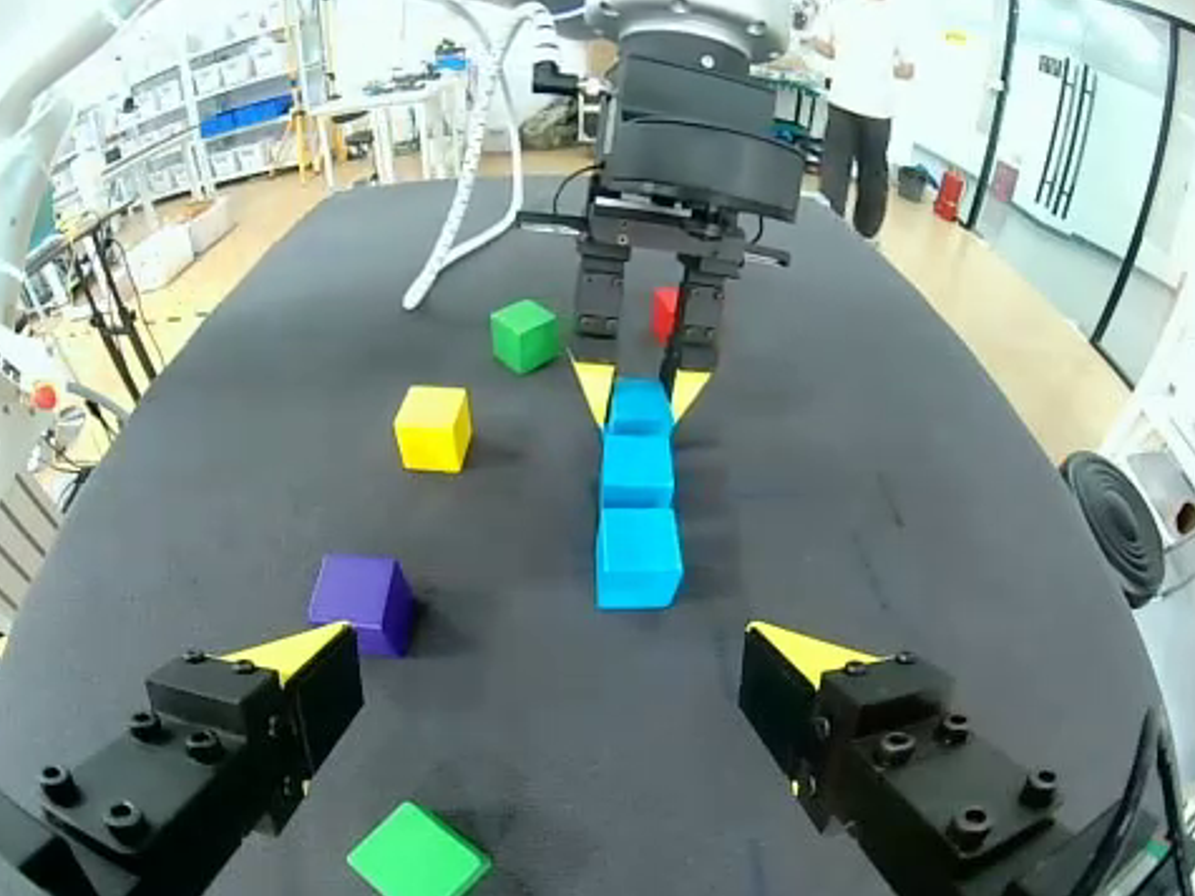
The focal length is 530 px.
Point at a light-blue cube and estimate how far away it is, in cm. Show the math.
Pixel: (640, 544)
Edge pixels: (640, 509), (640, 607)
Span in pixels = 607 − 509 = 98 px
Real span ≈ 4.0 cm
Depth = focal length × real span / span in pixels = 530 × 4.0 / 98 = 21.6 cm
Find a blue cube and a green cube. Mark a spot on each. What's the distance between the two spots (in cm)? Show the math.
Blue cube: pixel (635, 476), depth ≈ 22.6 cm
Green cube: pixel (522, 325), depth ≈ 30.9 cm
Difference in the image plane ≈ 10.1 cm
Depth difference = 30.9 − 22.6 = 8.3 cm
Straight-line distance = √(difference in the image plane² + depth difference²) = √(10.1² + 8.3²) = 13.1 cm
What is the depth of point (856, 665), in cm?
7.3
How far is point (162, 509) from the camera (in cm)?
23.5
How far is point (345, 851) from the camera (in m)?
0.132
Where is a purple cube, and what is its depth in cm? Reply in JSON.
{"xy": [361, 590], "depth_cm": 18.0}
